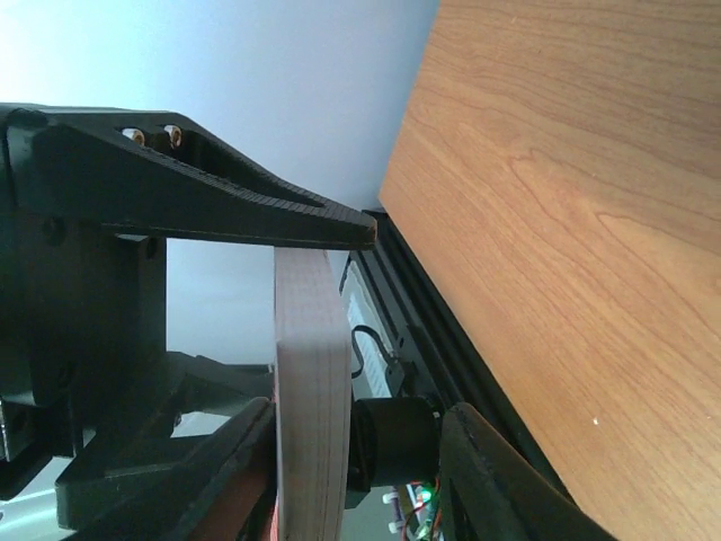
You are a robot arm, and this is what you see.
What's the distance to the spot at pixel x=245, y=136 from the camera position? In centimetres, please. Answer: About 48.5 centimeters.
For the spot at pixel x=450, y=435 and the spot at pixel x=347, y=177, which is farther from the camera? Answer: The spot at pixel x=347, y=177.
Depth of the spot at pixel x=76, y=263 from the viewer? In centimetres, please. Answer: About 11.1 centimeters.
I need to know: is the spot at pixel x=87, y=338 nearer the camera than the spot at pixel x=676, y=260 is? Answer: Yes.
